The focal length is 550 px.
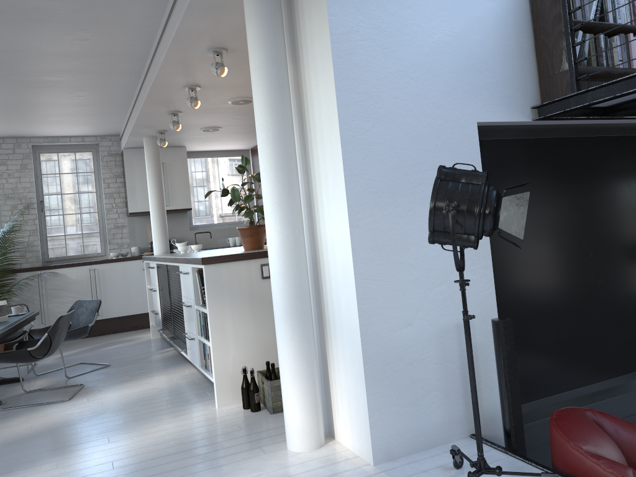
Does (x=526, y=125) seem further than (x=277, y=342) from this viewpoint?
Yes

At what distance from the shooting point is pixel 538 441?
11.7 ft

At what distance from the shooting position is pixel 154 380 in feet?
18.0

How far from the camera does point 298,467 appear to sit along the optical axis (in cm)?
310

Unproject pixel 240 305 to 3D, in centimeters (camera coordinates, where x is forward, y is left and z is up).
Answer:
(448, 63, -73)

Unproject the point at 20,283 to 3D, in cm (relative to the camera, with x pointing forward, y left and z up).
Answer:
(799, 432, -97)

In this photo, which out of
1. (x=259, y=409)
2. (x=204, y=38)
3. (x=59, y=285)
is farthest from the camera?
(x=59, y=285)

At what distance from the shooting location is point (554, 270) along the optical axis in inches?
150

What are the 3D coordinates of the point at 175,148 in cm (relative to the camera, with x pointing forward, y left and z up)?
(947, 245, 116)

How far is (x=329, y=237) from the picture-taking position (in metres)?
3.31

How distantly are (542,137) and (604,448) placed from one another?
2023 mm

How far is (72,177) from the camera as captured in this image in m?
9.31

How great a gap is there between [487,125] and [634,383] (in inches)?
88.1

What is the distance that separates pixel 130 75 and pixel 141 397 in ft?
11.7

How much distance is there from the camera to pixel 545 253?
3.79 metres

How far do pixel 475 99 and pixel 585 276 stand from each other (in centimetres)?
155

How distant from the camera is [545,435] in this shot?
359 centimetres

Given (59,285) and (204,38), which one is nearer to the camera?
(204,38)

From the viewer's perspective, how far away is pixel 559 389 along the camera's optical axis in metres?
3.76

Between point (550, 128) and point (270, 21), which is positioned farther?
point (550, 128)

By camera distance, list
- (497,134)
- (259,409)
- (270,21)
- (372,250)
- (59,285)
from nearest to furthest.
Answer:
(372,250)
(270,21)
(497,134)
(259,409)
(59,285)

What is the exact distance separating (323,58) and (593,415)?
259 cm

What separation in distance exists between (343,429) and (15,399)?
367 centimetres
